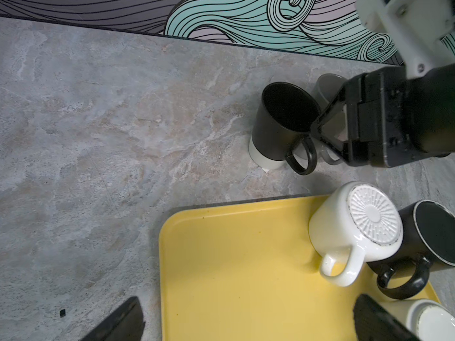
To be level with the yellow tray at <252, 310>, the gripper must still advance 108 millimeters.
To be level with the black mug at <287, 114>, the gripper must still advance 297 millimeters.
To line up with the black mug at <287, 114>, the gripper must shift right.
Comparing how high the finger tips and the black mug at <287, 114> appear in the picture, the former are lower.
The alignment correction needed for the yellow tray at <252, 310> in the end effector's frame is 9 millimeters right and 161 millimeters down.
